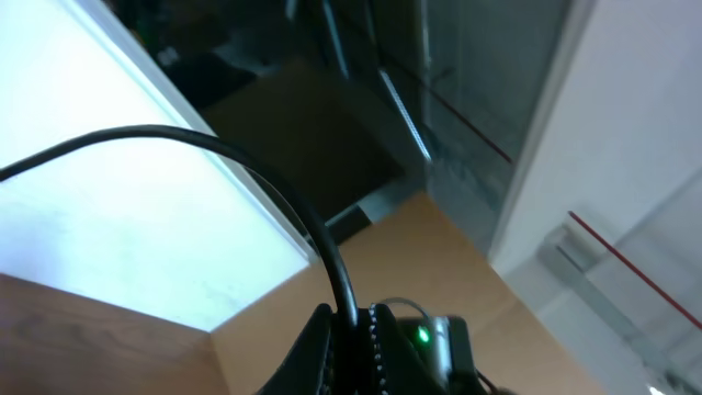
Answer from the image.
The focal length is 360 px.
> please estimate depth for pixel (x=335, y=125)
About 1285 mm.
> Length of the straight line joining pixel (x=335, y=125) and pixel (x=621, y=157)?
About 1896 mm.
> the depth at pixel (x=226, y=360)?
About 997 mm.
> Farther one, pixel (x=171, y=317) or pixel (x=140, y=236)?
Pixel (x=171, y=317).
> Let me check the distance from pixel (x=90, y=121) to pixel (x=171, y=317).
About 588 mm.
> Please report how much more distance separates the camera from pixel (x=621, y=157) than from pixel (x=90, y=121).
About 1680 mm.
> Distance, pixel (x=216, y=82) to pixel (x=226, y=360)?
About 1967 mm.
> Give me the range from the camera to pixel (x=216, y=82).
About 2412 mm.
